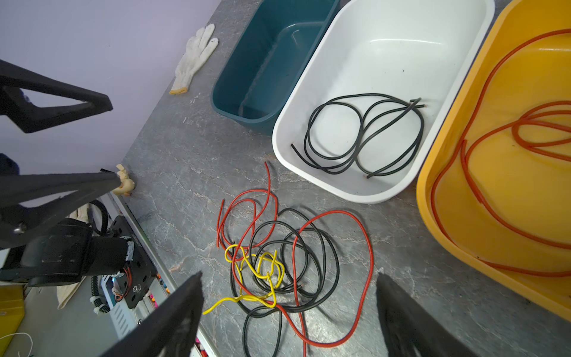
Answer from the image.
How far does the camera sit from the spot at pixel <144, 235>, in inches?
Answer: approximately 16.0 inches
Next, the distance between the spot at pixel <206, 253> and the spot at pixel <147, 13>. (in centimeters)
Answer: approximately 59.4 centimeters
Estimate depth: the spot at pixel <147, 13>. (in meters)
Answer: approximately 0.519 meters
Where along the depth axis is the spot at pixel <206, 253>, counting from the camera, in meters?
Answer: approximately 0.321 meters
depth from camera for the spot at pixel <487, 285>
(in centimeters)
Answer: approximately 17.5 centimeters
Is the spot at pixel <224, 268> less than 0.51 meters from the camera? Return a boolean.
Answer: true
